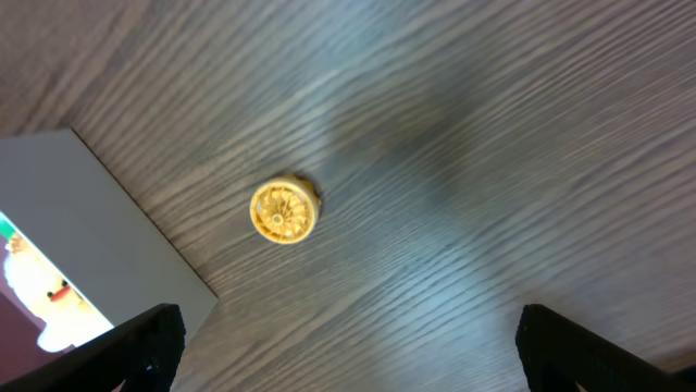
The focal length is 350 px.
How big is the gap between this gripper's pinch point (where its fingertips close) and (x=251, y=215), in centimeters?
19.0

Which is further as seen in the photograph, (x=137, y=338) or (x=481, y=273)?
(x=481, y=273)

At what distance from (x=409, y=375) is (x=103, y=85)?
1.184 feet

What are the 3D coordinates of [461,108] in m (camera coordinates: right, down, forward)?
(0.084, -0.062, 0.255)

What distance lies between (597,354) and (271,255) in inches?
10.45

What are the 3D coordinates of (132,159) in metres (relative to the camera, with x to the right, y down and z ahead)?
(-0.176, -0.029, 0.290)

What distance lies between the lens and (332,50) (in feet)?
0.822

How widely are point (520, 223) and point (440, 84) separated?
0.126 meters

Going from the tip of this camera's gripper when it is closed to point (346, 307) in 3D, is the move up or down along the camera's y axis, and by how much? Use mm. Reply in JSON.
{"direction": "down", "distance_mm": 66}

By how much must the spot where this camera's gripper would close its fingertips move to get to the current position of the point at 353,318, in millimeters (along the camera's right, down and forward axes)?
(8, 77, 223)

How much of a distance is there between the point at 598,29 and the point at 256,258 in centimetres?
30.6

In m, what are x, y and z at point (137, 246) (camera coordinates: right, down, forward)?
(-0.163, 0.041, 0.276)

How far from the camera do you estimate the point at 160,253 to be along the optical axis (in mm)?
294

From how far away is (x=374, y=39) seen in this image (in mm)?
246

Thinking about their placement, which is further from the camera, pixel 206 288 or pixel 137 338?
pixel 206 288

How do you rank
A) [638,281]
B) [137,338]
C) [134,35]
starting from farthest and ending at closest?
[638,281]
[134,35]
[137,338]

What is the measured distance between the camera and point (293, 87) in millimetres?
261

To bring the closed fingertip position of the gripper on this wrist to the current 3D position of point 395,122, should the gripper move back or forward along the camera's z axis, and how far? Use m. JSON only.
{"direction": "forward", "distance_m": 0.167}

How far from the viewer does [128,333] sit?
0.073 meters

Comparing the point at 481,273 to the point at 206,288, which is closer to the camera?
the point at 481,273

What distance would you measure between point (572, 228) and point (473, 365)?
151mm

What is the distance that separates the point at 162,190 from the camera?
0.972 ft

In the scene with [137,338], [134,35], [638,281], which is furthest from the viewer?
[638,281]

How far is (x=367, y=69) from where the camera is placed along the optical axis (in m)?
0.252

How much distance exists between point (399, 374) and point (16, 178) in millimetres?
335

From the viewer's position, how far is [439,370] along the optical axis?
326 millimetres

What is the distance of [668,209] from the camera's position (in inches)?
10.30
